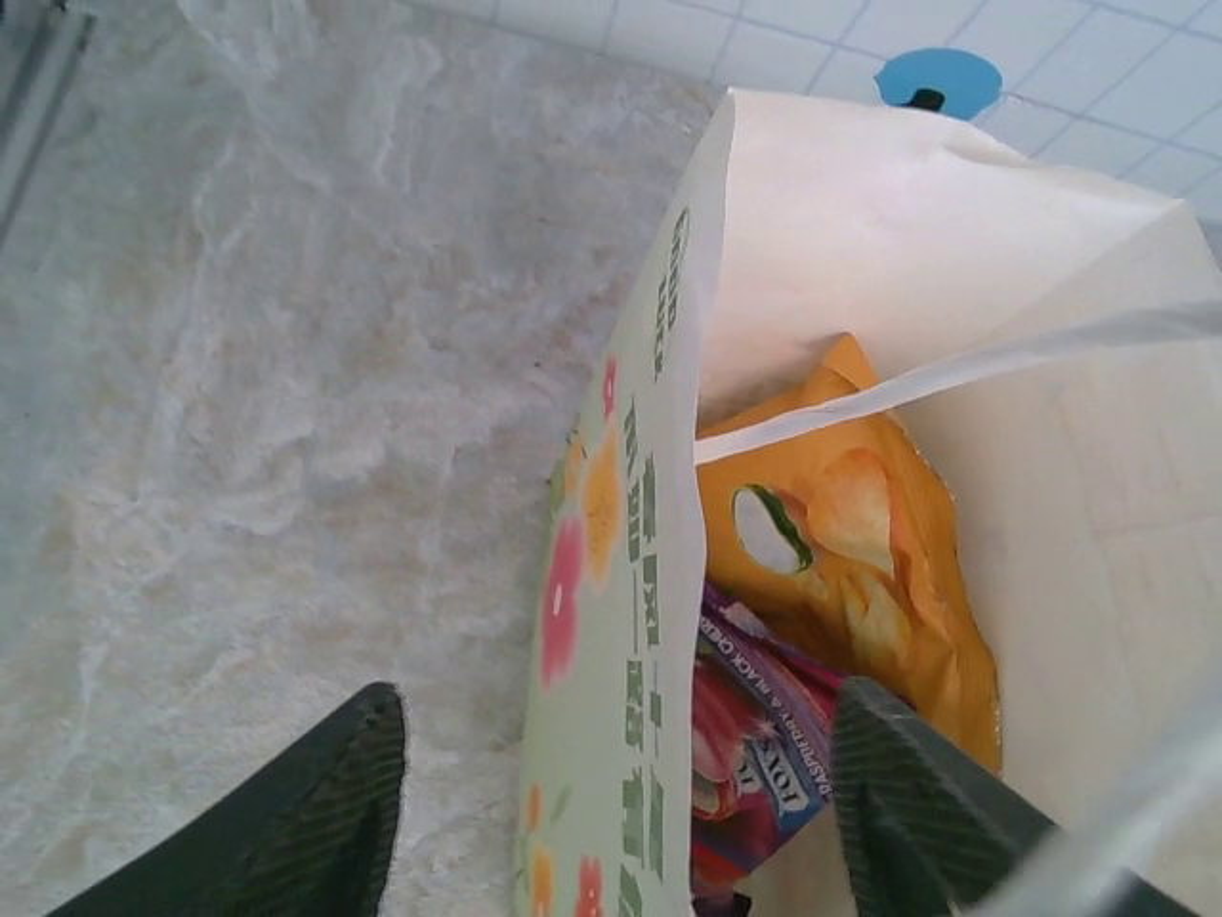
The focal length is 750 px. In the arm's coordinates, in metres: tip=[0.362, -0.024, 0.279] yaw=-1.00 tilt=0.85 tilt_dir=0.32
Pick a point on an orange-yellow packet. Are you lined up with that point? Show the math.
Orange-yellow packet: at (829, 524)
Spot straight below the gripper: (457, 721)
Error right in the picture ≈ 0.109 m
Error up in the picture ≈ 0.063 m
Picture right, in the arm's axes = (cos(yaw), sin(yaw)) = (cos(-1.00), sin(-1.00)) = (0.540, -0.841)
Picture up, in the arm's axes = (-sin(yaw), cos(yaw)) = (0.841, 0.540)
Move = error right × picture right + error up × picture up = 0.109 × (0.540, -0.841) + 0.063 × (0.841, 0.540) = (0.112, -0.058) m
Target = tip + move = (0.362, -0.024) + (0.112, -0.058) = (0.474, -0.082) m
Length of the move = √(0.112² + (-0.058)²) = 0.126 m
Lined up (within 0.02 m)? 0.126 ≥ 0.02, so no
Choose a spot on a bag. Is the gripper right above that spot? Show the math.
Bag: at (821, 220)
Spot straight below the gripper: (457, 721)
Error right in the picture ≈ 0.069 m
Error up in the picture ≈ 0.123 m
Picture right, in the arm's axes = (cos(yaw), sin(yaw)) = (cos(-1.00), sin(-1.00)) = (0.540, -0.841)
Picture up, in the arm's axes = (-sin(yaw), cos(yaw)) = (0.841, 0.540)
Move = error right × picture right + error up × picture up = 0.069 × (0.540, -0.841) + 0.123 × (0.841, 0.540) = (0.141, 0.008) m
Target = tip + move = (0.362, -0.024) + (0.141, 0.008) = (0.503, -0.016) m
Length of the move = √(0.141² + 0.008²) = 0.141 m
Lined up (within 0.02 m)? 0.141 ≥ 0.02, so no
